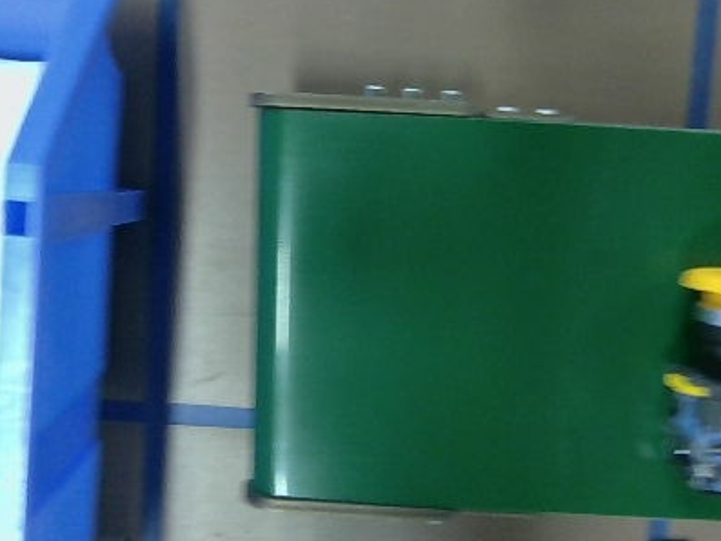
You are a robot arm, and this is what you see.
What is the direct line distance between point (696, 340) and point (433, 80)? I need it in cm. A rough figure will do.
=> around 16 centimetres
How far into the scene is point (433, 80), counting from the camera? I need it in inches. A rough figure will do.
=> around 15 inches
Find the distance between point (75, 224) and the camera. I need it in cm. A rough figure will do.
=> around 28 centimetres
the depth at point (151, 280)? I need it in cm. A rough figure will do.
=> around 39 centimetres
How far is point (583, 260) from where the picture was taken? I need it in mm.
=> around 321 millimetres
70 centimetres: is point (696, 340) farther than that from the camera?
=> no
